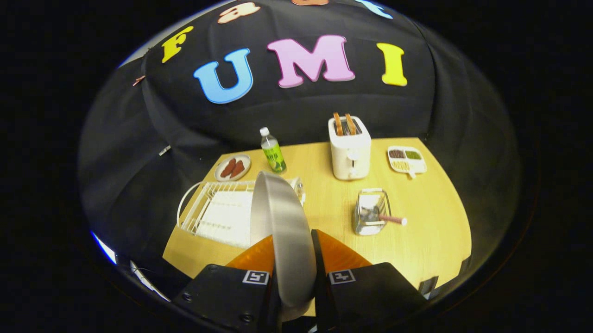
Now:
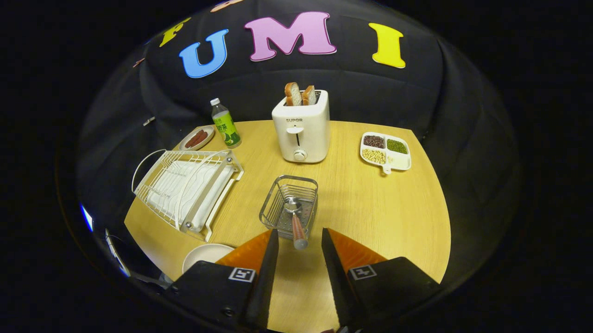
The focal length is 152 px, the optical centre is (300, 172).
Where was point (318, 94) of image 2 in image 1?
[355, 122]
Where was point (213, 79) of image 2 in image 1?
[238, 104]
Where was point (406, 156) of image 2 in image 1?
[421, 161]
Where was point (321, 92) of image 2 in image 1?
[356, 119]
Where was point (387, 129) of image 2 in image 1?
[401, 141]
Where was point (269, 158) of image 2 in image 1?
[322, 179]
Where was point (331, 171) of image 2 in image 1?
[376, 182]
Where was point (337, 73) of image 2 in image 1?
[356, 96]
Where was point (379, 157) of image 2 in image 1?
[404, 165]
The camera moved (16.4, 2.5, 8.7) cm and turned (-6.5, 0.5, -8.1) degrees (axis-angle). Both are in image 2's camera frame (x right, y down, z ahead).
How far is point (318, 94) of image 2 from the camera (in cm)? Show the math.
Same point in image 1: (355, 122)
Lens distortion: too large to triangulate
Estimated depth ≈ 37.9 cm
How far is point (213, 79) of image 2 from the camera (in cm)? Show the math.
Same point in image 1: (238, 104)
Lens distortion: too large to triangulate
Estimated depth ≈ 49.5 cm
